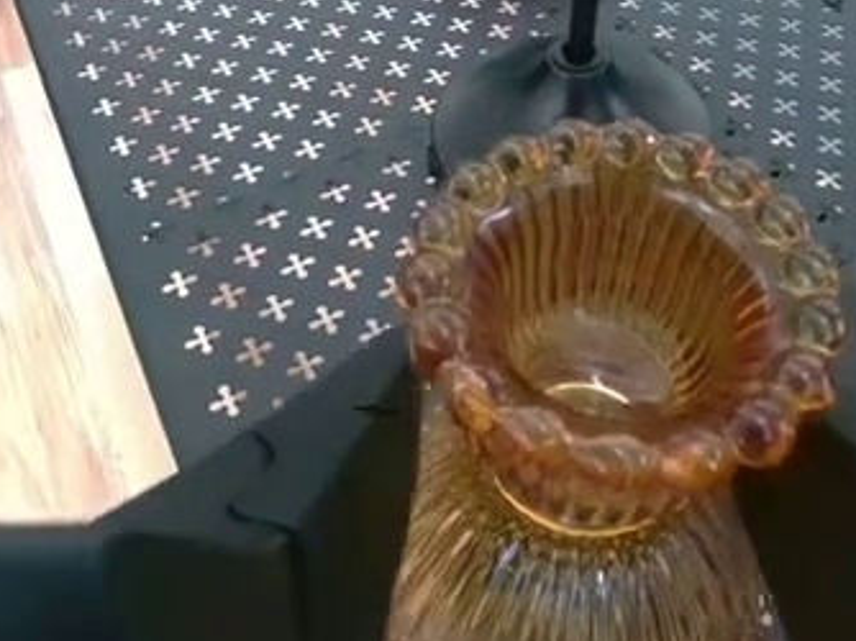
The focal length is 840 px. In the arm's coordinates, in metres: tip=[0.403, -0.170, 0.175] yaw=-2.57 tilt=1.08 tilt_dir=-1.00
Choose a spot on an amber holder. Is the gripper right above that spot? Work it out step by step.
Amber holder: pixel (608, 303)
Going straight down, the gripper lands at: (575, 362)
Offset right in the image ≈ 0.002 m
Offset up in the image ≈ -0.004 m
Image right, in the arm's axes = (cos(yaw), sin(yaw)) = (cos(-2.57), sin(-2.57)) = (-0.841, -0.541)
Image up, in the arm's axes = (-sin(yaw), cos(yaw)) = (0.541, -0.841)
Move = offset right × image right + offset up × image up = 0.002 × (-0.841, -0.541) + (-0.004) × (0.541, -0.841) = (-0.004, 0.002) m
Goal = tip + move = (0.403, -0.170) + (-0.004, 0.002) = (0.399, -0.168) m
Length of the move = √((-0.004)² + 0.002²) = 0.004 m
Lined up (within 0.02 m)? 0.004 < 0.02, so yes
